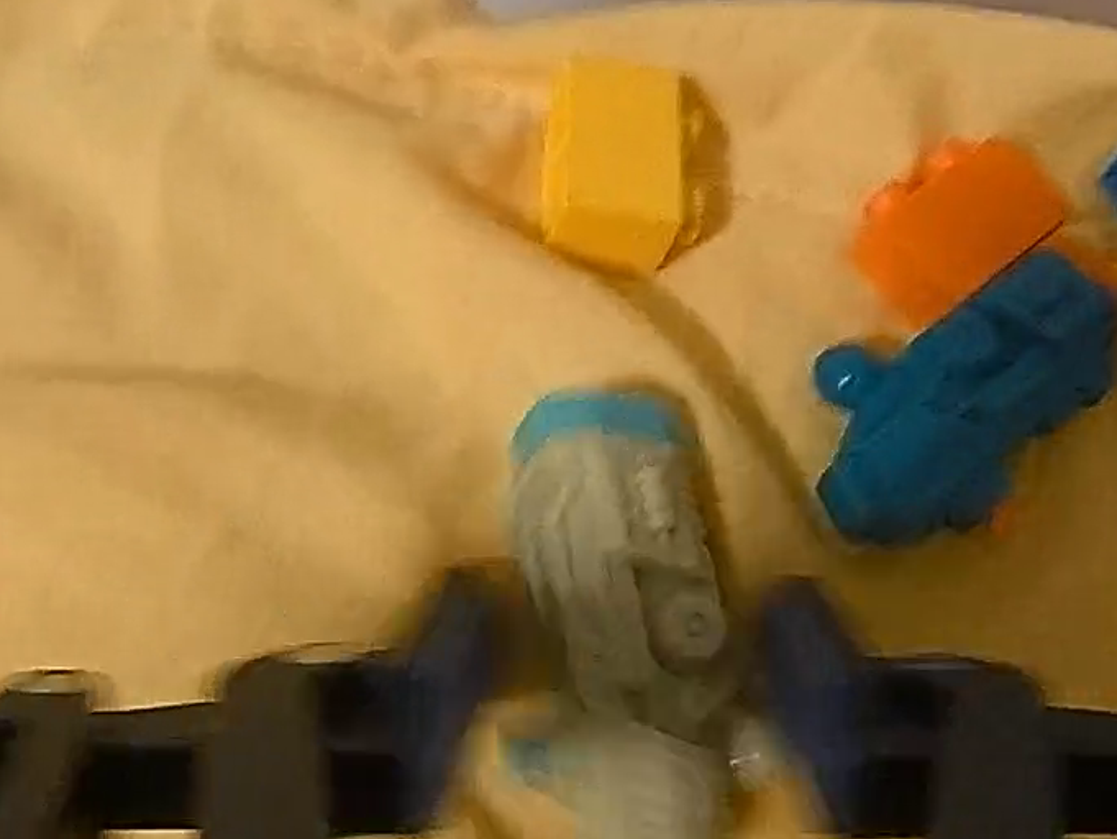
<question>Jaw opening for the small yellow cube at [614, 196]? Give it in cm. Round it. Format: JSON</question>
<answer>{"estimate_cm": 2}</answer>
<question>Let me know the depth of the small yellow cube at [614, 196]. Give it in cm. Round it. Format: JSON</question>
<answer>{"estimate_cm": 18}</answer>
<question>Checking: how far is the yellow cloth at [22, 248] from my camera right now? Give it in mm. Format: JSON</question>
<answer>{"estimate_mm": 176}</answer>
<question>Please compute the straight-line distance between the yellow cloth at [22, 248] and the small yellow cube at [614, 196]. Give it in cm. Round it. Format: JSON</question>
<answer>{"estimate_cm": 9}</answer>
